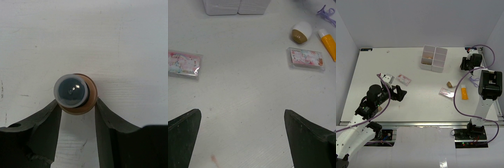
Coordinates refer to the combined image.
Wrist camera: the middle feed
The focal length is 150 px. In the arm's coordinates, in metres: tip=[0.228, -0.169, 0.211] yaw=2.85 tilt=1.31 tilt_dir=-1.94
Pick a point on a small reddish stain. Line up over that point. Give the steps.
Small reddish stain: at (215, 159)
Going straight down, the gripper lands at: (218, 139)
Offset right in the image ≈ -0.005 m
Offset up in the image ≈ -0.040 m
Image right, in the arm's axes = (cos(yaw), sin(yaw)) = (cos(2.85), sin(2.85)) = (-0.958, 0.287)
Image up, in the arm's axes = (-sin(yaw), cos(yaw)) = (-0.287, -0.958)
Move = offset right · image right + offset up · image up = -0.005 · (-0.958, 0.287) + (-0.040) · (-0.287, -0.958) = (0.016, 0.037) m
Goal = tip + move = (0.228, -0.169) + (0.016, 0.037) = (0.244, -0.132) m
Length of the move = √(0.016² + 0.037²) = 0.040 m
Lined up to begin with (within 0.02 m)? 0.040 ≥ 0.02, so no
